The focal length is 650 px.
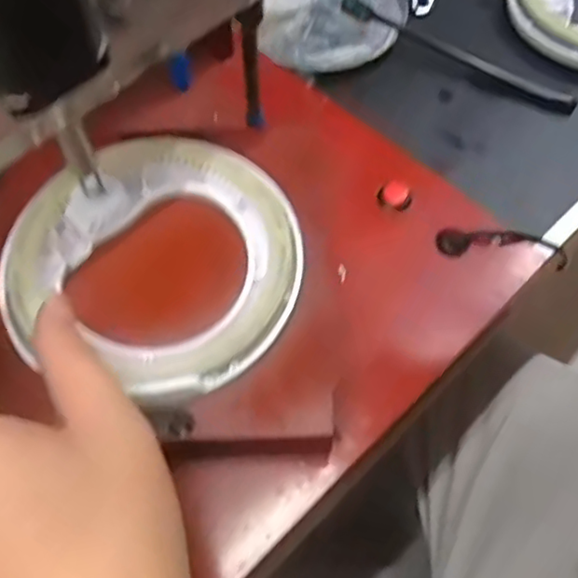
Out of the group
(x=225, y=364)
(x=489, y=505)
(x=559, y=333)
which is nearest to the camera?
(x=225, y=364)

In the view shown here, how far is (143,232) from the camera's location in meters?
0.306

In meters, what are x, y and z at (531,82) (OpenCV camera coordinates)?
(0.166, -0.141, 0.444)

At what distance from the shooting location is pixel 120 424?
0.218m

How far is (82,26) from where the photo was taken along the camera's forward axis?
208mm

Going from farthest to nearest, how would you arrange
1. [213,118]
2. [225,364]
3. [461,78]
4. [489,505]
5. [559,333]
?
[559,333], [489,505], [461,78], [213,118], [225,364]

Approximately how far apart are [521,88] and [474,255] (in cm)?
17.0

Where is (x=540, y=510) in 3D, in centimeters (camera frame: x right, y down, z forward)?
(19.2, 16.9, 49.5)

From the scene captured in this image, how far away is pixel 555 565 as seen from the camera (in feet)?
1.542

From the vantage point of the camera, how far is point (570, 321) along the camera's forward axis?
3.167 feet

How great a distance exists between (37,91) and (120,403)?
0.108 meters

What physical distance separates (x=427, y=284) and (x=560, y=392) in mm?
301

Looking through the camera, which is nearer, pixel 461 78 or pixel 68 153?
pixel 68 153

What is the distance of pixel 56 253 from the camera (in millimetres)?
294

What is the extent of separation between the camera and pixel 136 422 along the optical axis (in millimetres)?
223

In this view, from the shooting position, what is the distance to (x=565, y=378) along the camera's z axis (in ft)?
1.918

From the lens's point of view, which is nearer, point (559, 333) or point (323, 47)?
point (323, 47)

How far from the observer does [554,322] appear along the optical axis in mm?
971

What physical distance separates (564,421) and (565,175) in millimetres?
219

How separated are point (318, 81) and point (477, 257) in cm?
18.2

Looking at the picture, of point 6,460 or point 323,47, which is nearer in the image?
point 6,460

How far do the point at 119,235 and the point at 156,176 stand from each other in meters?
0.034

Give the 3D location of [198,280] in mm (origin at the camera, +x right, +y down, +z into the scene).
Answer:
(-41, -4, 292)
